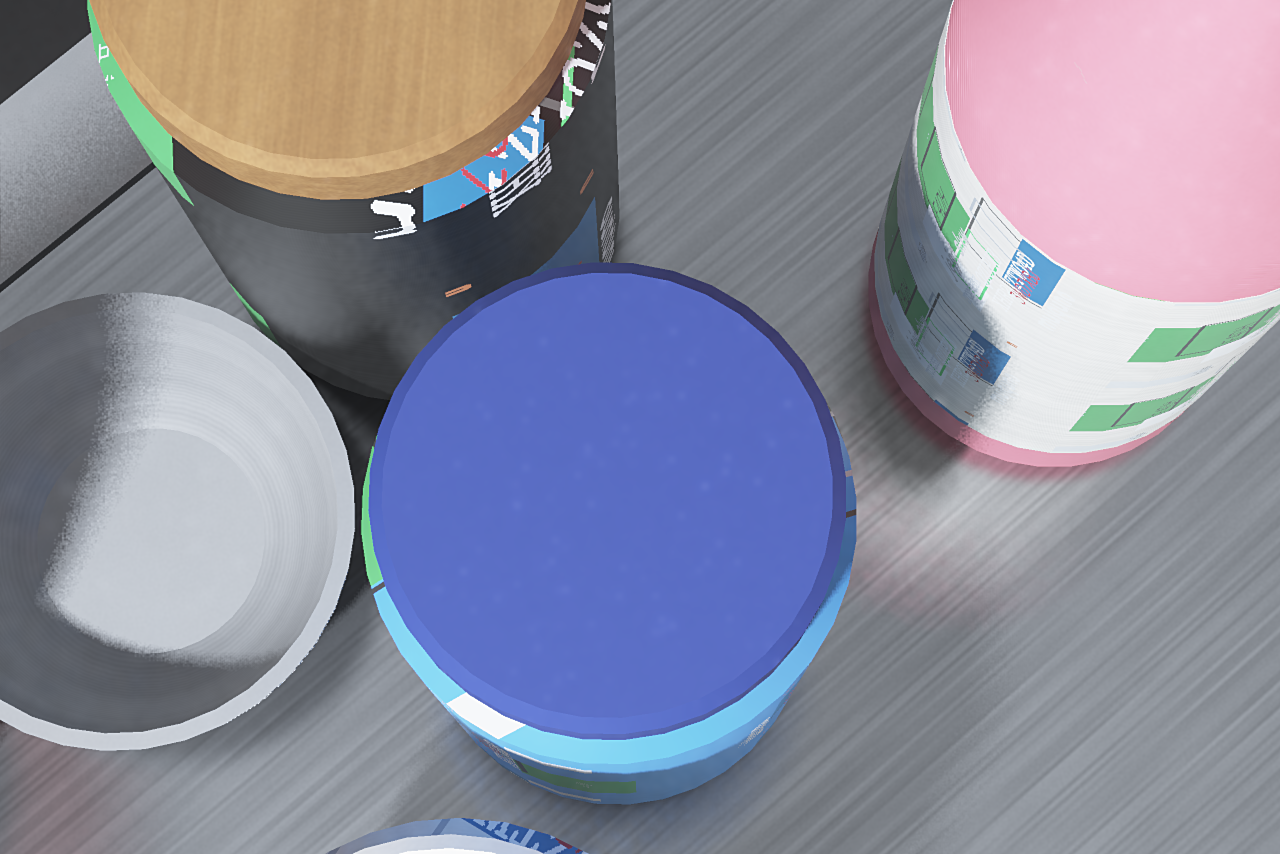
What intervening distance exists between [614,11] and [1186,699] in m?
0.17

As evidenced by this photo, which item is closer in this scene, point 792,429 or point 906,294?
point 792,429

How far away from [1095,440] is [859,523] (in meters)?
0.05

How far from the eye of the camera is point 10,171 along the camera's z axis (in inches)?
47.70

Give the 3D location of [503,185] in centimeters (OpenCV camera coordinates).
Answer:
(-2.0, -3.4, 38.1)

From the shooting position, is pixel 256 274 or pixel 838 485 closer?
pixel 838 485

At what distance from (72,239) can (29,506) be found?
5.3cm

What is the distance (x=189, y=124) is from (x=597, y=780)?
0.397 ft

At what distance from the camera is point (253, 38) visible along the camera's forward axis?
0.36m

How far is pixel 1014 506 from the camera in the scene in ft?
1.64

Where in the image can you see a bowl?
(159, 520)

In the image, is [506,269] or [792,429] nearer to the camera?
[792,429]

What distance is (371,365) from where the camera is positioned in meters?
0.47

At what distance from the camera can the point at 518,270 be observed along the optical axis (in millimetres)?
429

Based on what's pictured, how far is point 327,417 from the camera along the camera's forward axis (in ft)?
1.55

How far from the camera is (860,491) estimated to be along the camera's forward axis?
0.50 meters

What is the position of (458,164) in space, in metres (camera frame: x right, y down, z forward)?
(-0.025, -0.036, 0.371)

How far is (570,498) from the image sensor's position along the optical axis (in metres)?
0.36
